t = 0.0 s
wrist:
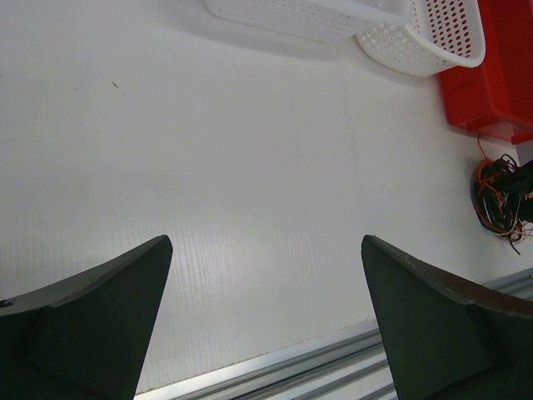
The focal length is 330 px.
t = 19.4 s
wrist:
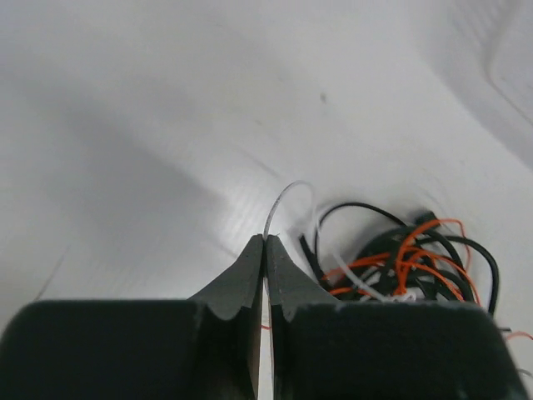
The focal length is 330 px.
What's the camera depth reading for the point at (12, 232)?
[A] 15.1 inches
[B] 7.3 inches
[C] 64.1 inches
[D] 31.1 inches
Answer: [B]
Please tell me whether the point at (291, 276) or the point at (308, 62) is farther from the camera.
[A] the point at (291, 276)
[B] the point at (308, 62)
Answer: [B]
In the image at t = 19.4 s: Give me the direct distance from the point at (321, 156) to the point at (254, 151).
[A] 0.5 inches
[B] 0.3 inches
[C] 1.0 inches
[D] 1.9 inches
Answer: [D]
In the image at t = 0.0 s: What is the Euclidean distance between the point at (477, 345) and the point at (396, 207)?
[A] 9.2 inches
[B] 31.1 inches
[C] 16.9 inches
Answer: [C]
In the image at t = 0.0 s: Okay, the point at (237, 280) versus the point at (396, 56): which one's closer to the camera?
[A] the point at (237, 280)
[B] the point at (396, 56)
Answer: [A]
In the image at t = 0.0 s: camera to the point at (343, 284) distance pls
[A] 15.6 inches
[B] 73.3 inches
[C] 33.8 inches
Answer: [A]
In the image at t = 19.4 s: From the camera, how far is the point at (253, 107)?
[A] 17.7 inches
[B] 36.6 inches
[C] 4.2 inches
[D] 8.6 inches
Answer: [D]
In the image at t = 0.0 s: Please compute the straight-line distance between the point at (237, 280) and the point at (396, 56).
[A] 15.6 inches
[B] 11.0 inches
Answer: [A]
